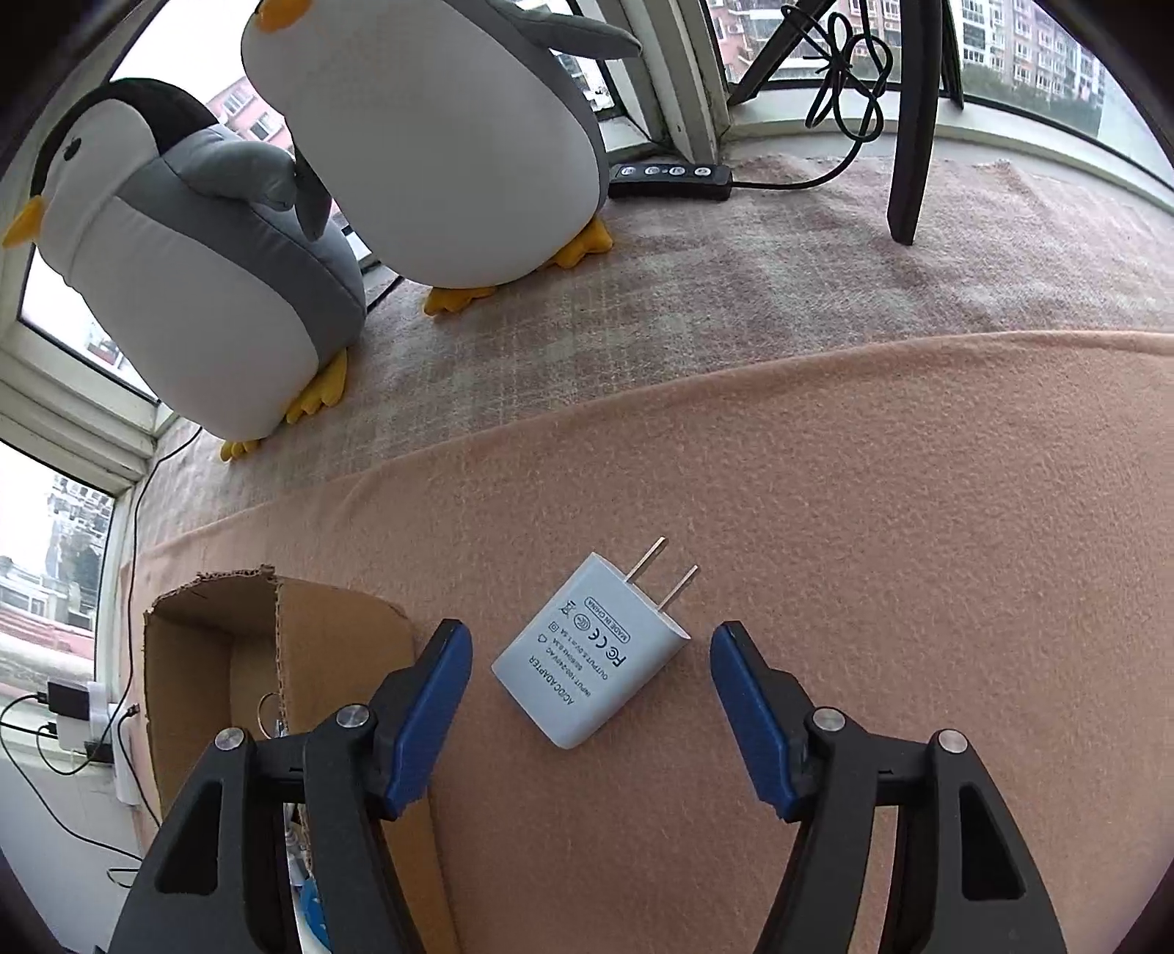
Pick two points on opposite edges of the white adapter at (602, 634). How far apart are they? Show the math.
Actual span ≈ 3.5 cm
Edges: (558, 590), (649, 681)
Span in the image = sqrt((649 - 558)^2 + (681 - 590)^2) = 129 px
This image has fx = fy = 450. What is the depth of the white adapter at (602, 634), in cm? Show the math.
Distance from the camera = focal length * actual span / span in the image = 450 * 3.5 / 129 = 12.2 cm
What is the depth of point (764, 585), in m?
0.126
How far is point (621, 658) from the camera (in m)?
0.112
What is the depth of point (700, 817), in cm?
11.0
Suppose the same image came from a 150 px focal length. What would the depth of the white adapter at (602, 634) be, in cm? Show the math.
Distance from the camera = focal length * actual span / span in the image = 150 * 3.5 / 129 = 4.1 cm
